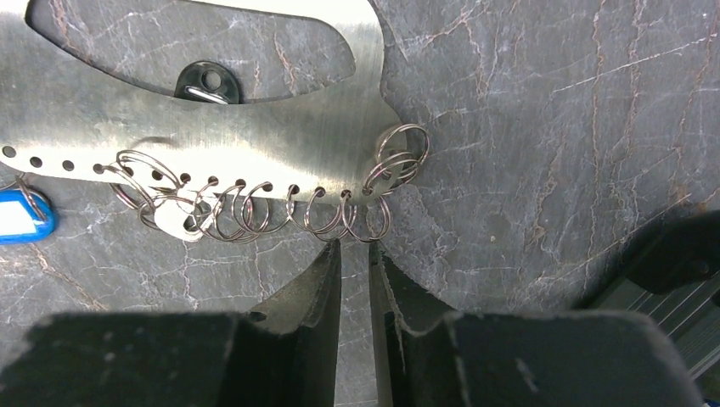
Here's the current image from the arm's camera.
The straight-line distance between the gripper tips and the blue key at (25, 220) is 126 mm.
